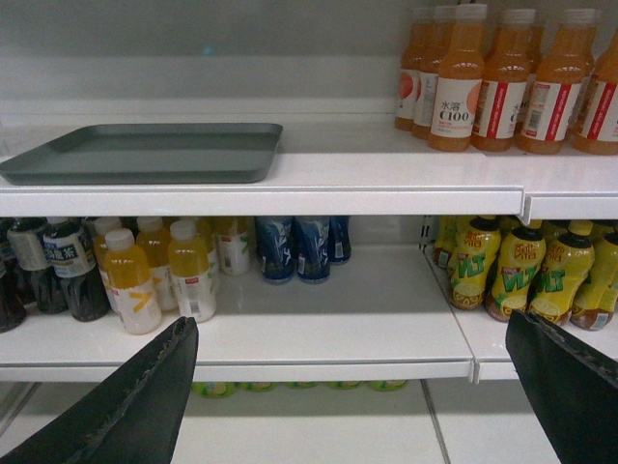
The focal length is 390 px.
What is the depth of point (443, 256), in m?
0.830
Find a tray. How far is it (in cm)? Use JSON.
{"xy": [243, 142], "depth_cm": 62.8}
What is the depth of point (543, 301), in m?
0.660
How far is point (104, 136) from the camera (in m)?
0.667
